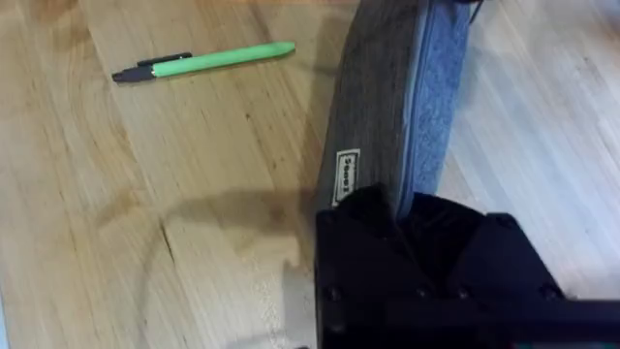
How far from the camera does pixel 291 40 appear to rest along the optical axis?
293mm

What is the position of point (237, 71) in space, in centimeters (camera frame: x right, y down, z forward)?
(-5.7, -8.8, 28.9)

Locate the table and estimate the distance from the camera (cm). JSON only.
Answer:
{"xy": [87, 213], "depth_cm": 27.3}

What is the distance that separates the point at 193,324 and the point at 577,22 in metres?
0.388

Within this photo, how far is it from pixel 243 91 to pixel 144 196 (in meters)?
0.113

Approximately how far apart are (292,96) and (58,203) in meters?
0.201

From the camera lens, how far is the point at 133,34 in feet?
0.970

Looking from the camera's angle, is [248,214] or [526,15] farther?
[526,15]

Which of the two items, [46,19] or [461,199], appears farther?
[46,19]

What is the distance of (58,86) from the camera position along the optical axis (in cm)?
29.0

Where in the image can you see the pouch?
[391, 107]

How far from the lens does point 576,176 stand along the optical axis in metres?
0.272

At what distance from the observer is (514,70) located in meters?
0.286

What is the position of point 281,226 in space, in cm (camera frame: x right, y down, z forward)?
(-2.0, 3.7, 26.9)

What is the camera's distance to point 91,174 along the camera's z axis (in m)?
0.278

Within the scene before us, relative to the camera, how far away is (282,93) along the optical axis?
286 mm

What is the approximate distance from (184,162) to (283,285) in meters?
0.122

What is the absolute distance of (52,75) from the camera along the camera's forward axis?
0.291 metres

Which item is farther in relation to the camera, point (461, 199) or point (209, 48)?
point (209, 48)
